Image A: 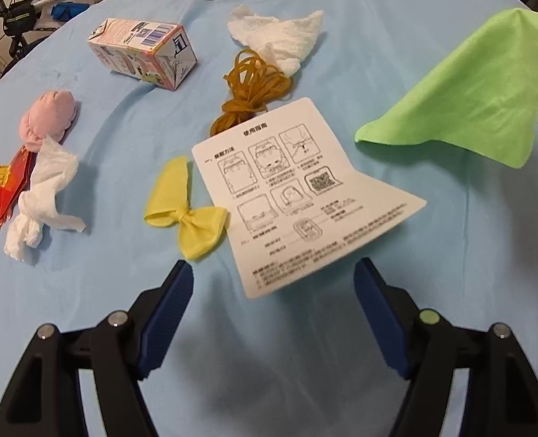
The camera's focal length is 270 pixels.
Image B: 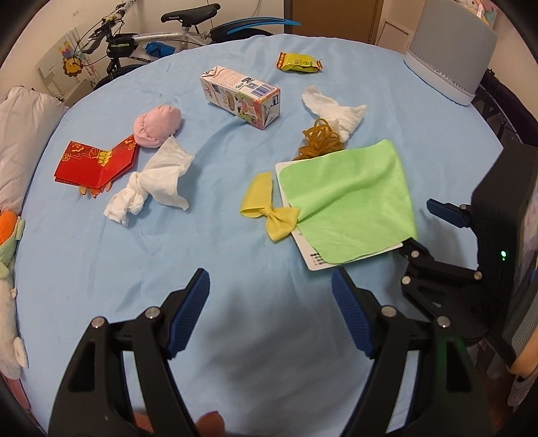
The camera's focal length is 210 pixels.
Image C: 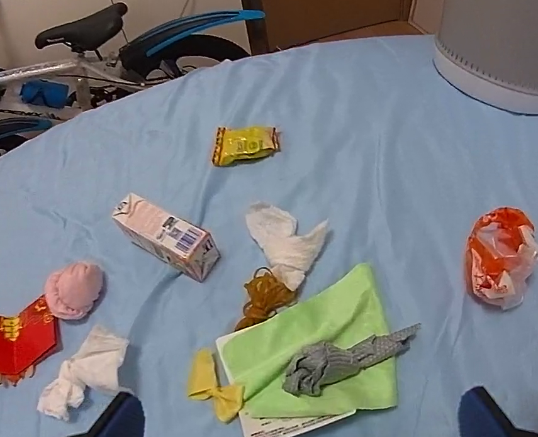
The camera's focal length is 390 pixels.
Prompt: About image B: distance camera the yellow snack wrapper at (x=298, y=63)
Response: 11.5 inches

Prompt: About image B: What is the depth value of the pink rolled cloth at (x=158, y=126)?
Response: 8.9 inches

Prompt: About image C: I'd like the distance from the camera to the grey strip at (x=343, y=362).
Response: 11.7 inches

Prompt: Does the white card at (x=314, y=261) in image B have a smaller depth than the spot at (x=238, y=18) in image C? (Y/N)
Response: Y

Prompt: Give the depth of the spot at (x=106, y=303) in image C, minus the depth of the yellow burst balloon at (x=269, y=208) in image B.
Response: 8.0 inches

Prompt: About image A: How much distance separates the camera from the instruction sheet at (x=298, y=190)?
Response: 6.4 inches

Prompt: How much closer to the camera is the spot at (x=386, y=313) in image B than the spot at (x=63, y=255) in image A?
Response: 4.0 inches

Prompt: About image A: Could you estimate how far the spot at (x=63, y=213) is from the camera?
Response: 7.0 inches

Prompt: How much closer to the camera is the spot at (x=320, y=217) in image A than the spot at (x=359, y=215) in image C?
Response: 11.0 inches

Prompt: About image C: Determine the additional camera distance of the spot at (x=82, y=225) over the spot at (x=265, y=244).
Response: 3.8 inches

